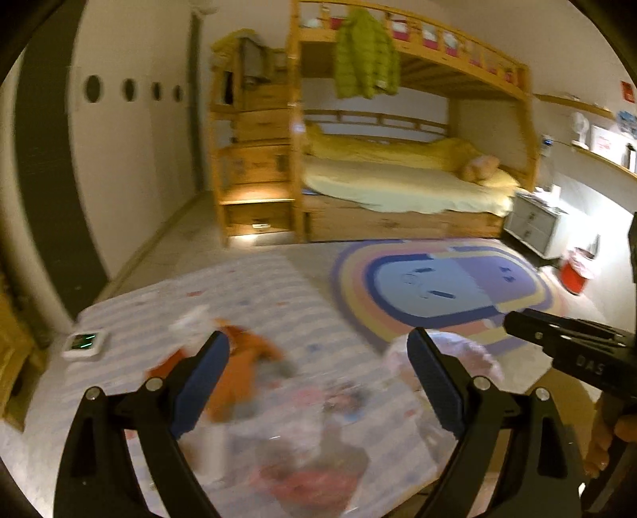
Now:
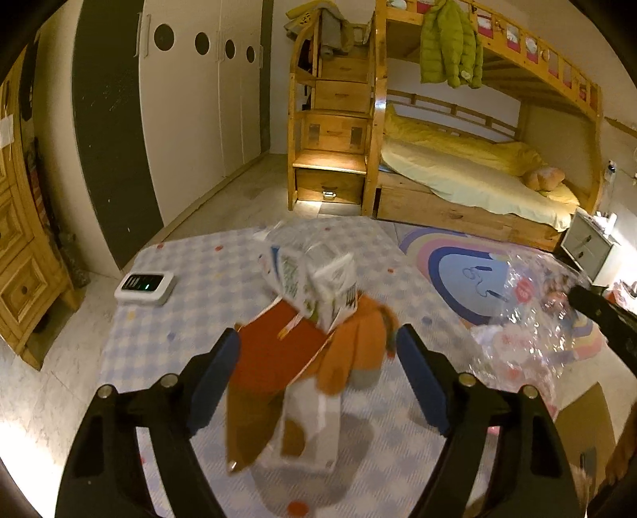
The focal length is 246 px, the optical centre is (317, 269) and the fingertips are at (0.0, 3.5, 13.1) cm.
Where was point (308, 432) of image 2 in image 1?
[207, 456]
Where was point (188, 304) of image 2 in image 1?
[117, 357]
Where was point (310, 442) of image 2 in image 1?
[207, 463]
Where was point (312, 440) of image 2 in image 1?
[208, 463]
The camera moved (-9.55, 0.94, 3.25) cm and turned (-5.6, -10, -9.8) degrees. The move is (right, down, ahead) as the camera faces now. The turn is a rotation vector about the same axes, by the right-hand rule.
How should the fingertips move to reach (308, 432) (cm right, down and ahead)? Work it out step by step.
Same point in image 1: (207, 456)
Lens distortion: too large to triangulate
Estimated depth: about 15.5 cm
Right of the camera: about -0.7 cm
Down from the camera: about 12.2 cm
From the fingertips = (right, down, depth) - fingertips = (-0.7, 12.2, 15.5) - (0.0, 3.5, 13.1) = (-0.7, 8.7, 2.4) cm
Between the fingers? no
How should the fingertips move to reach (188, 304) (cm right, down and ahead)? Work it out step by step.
Same point in image 1: (117, 357)
Lens distortion: too large to triangulate
Estimated depth: about 27.3 cm
Right of the camera: about -16.1 cm
Down from the camera: about 4.4 cm
From the fingertips = (right, down, depth) - fingertips = (-16.1, 4.4, 27.3) - (0.0, 3.5, 13.1) = (-16.1, 0.9, 14.2) cm
Between the fingers? no
